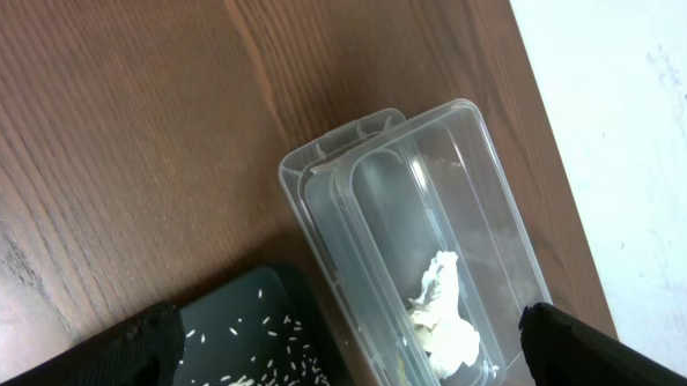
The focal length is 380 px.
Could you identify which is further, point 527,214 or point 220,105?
point 527,214

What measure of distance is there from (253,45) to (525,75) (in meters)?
0.353

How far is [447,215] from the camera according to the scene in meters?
0.379

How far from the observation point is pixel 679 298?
456mm

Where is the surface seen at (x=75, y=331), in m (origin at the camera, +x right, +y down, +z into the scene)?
(-0.178, 0.092, 0.252)

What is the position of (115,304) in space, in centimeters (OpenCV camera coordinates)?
(-15.9, 7.7, 26.3)

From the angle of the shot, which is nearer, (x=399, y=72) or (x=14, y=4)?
(x=14, y=4)

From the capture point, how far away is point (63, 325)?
9.79 inches

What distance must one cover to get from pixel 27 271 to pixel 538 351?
292 mm

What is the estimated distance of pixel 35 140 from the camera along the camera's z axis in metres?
0.247

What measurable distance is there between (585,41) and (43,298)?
22.09 inches

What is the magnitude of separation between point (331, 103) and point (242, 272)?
16.9 cm

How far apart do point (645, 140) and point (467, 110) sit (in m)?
0.282

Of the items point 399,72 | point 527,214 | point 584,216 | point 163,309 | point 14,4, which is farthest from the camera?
point 584,216

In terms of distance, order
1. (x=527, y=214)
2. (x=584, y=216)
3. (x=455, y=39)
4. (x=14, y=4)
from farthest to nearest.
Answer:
(x=584, y=216), (x=527, y=214), (x=455, y=39), (x=14, y=4)

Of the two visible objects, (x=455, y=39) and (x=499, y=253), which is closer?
(x=499, y=253)

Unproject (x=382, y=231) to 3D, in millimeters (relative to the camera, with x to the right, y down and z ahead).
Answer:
(37, 37, 360)

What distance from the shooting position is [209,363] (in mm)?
285

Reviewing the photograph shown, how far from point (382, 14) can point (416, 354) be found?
12.54 inches

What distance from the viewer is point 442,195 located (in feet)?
1.214

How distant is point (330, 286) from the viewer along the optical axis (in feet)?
1.102

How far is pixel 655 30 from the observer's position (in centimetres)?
36.8

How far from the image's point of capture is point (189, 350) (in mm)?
278
